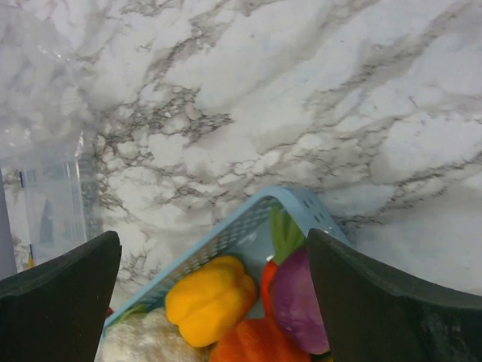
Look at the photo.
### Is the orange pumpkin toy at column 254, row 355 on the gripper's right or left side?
right

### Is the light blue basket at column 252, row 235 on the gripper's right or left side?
right

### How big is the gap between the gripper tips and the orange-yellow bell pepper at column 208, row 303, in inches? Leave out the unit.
6.4

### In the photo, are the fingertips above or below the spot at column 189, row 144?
below

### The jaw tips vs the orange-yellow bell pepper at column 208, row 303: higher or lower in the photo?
higher

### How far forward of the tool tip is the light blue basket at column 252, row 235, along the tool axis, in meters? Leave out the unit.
0.097

